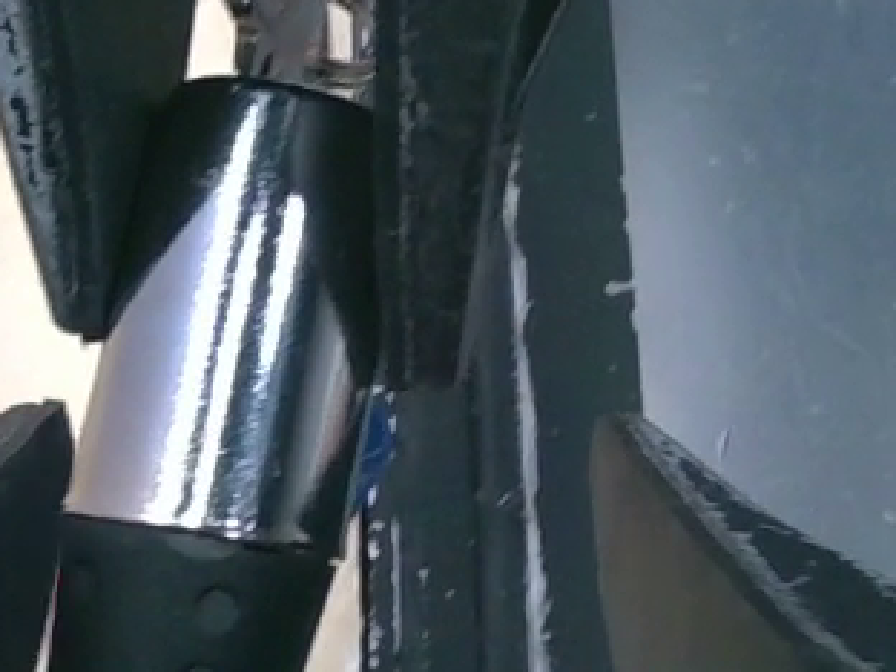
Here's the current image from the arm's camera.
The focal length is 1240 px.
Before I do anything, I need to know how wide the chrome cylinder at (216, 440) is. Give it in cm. 2.2
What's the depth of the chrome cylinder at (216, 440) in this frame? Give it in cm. 9.9
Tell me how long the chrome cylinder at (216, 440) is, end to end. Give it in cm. 3.8
